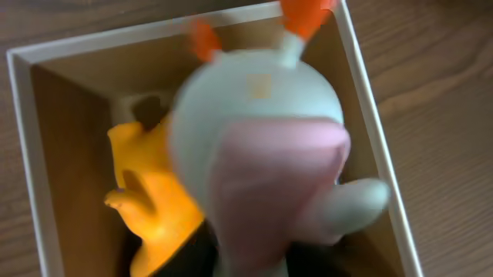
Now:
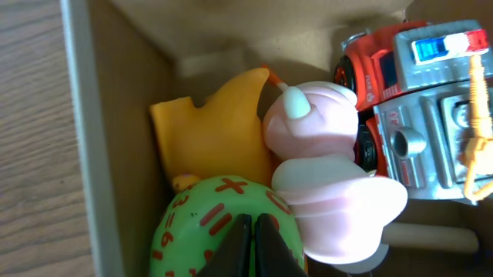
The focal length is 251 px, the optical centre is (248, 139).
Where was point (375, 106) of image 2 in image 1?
moved
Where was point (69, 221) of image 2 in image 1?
[17, 241]
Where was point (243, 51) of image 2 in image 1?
[170, 92]
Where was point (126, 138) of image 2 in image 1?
[65, 178]
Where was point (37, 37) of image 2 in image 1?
out of view
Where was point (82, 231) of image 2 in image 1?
[30, 249]
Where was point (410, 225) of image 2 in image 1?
hidden
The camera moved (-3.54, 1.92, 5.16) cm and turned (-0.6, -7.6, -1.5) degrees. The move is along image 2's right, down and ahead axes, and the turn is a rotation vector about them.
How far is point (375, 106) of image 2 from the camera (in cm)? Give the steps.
Match in image 1: it moved, so can't triangulate
Estimated depth ≈ 13.3 cm
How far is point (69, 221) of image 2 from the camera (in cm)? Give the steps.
Match in image 1: (17, 241)
Lens distortion: small
Without the rotation = (17, 241) rotated by (0.6, 7.6, 1.5) degrees = (71, 223)
Disparity in x = 71 - 69 = 2 px, too small to triangulate
Estimated depth ≈ 18.6 cm
